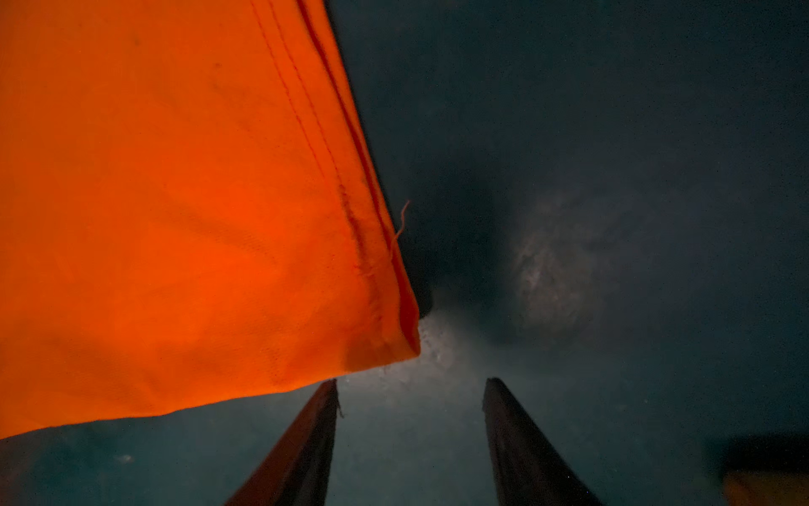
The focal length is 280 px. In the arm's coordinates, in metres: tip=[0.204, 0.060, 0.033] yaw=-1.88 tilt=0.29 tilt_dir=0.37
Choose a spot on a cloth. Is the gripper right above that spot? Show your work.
Cloth: pixel (203, 276)
Going straight down, the gripper lands at: (413, 352)
Gap right in the image: about -0.090 m
Gap up in the image: about 0.028 m
Image right, in the arm's axes = (cos(yaw), sin(yaw)) = (cos(-1.88), sin(-1.88)) = (-0.304, -0.953)
Image up, in the arm's axes = (-sin(yaw), cos(yaw)) = (0.953, -0.304)
Move = gap right * image right + gap up * image up = -0.090 * (-0.304, -0.953) + 0.028 * (0.953, -0.304) = (0.054, 0.077) m
Goal = tip + move = (0.204, 0.060) + (0.054, 0.077) = (0.258, 0.137) m
Distance to move = sqrt(0.054^2 + 0.077^2) = 0.094 m
Lined up (within 0.02 m)? 0.094 >= 0.02, so no
